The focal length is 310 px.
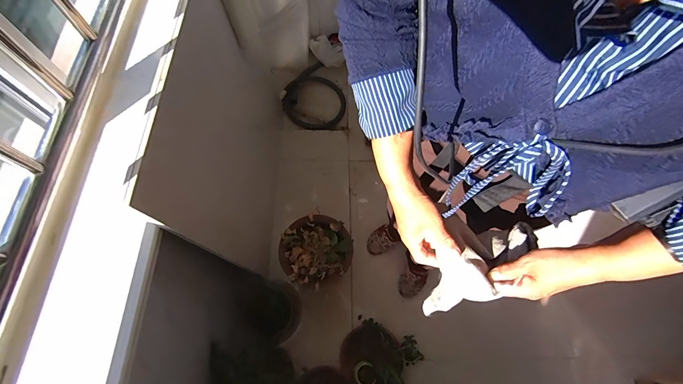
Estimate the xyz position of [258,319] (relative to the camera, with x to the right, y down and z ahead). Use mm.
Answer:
(-283, 434, 1057)

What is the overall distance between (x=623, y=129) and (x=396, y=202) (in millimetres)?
243

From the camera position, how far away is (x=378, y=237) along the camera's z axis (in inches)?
46.87

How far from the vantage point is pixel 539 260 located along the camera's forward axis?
0.385m

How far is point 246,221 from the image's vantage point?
4.319 feet

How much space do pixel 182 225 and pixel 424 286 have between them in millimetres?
925

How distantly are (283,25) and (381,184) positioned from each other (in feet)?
2.587

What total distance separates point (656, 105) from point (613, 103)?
20 mm

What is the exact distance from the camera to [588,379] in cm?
109.8

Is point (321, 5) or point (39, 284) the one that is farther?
point (321, 5)

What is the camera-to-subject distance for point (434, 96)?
34.6cm

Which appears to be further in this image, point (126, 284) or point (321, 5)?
point (321, 5)

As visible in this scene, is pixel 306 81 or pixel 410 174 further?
pixel 306 81

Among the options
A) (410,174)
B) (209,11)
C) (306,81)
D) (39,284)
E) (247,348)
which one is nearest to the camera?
(410,174)

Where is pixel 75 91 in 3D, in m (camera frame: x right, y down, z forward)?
(-0.435, -0.163, 0.507)

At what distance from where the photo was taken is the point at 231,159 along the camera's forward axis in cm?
128.5

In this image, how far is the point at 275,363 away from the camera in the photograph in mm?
934

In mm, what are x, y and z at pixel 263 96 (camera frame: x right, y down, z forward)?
(-344, -422, 1370)

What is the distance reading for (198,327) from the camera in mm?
968

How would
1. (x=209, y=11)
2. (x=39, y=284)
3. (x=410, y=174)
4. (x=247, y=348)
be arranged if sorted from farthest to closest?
(x=247, y=348), (x=209, y=11), (x=39, y=284), (x=410, y=174)

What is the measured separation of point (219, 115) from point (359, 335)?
954mm

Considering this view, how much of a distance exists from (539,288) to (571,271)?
42 mm

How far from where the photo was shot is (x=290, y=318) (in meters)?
1.062
